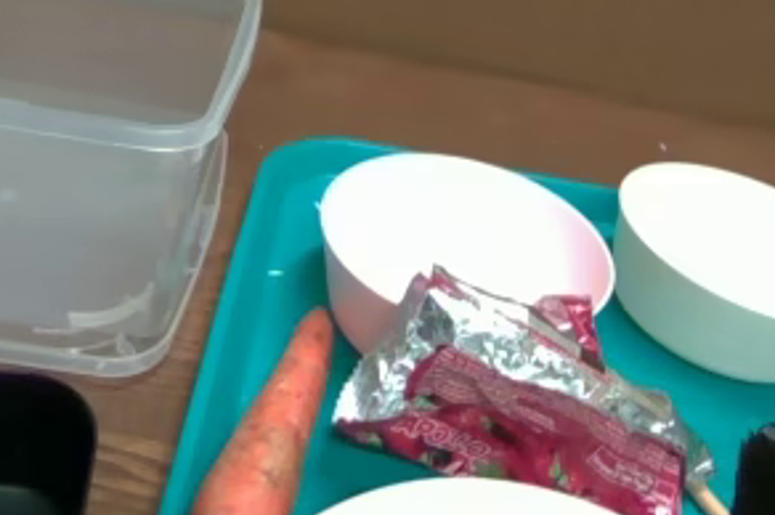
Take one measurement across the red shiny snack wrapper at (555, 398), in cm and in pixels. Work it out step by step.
True span ≈ 11.0 cm
Opposite edges: (381, 346), (696, 441)
Span in the image = √((696 − 381)² + (441 − 346)²) = 329 px
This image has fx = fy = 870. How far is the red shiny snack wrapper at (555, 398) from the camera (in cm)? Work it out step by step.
Depth = focal length × true span / span in the image = 870 × 11.0 / 329 = 29.1 cm
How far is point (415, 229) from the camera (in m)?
0.387
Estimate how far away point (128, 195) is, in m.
0.279
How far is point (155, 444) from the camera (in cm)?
29.6
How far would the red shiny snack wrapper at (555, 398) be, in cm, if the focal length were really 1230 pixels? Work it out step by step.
Depth = focal length × true span / span in the image = 1230 × 11.0 / 329 = 41.1 cm
